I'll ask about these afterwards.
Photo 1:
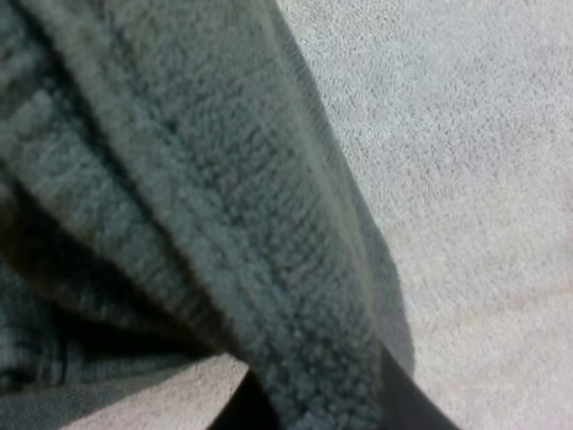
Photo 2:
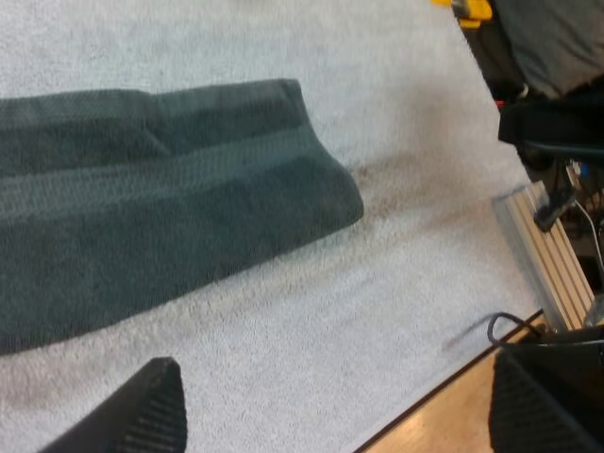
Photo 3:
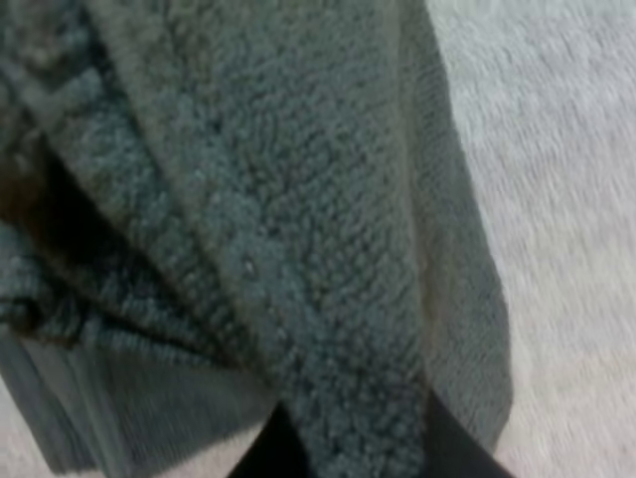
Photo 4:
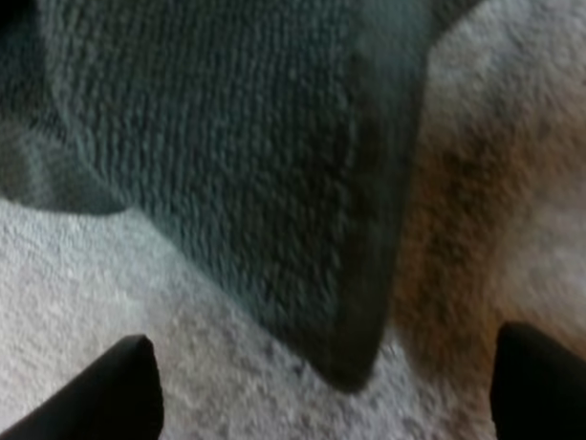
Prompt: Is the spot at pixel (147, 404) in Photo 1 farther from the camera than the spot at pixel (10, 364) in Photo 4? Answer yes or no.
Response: yes

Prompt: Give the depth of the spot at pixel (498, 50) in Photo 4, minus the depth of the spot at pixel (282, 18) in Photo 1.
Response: -4.6 inches

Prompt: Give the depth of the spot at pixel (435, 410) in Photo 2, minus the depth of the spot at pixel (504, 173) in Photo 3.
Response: 9.9 inches

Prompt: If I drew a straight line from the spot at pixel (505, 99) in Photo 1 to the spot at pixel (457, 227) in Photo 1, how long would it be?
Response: 2.9 inches

